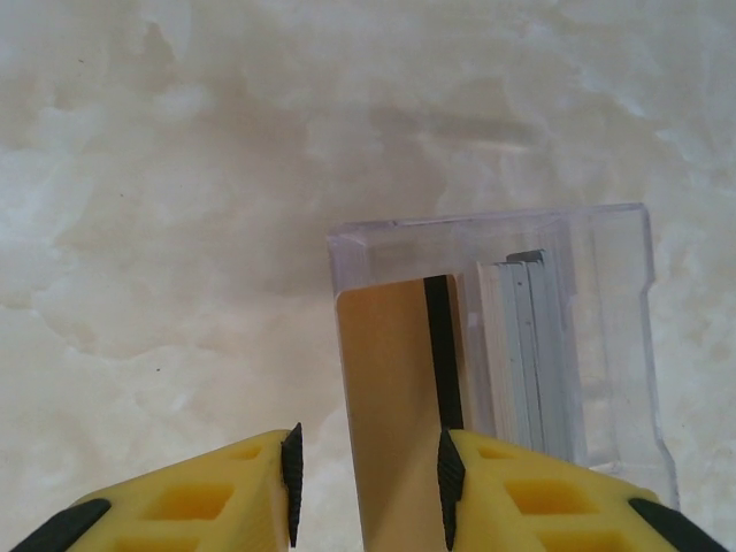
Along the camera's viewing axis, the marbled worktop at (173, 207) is 6 in out.
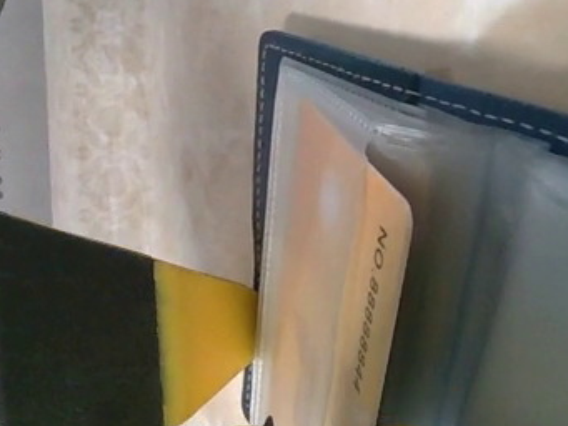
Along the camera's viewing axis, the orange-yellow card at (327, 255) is 4 in out.
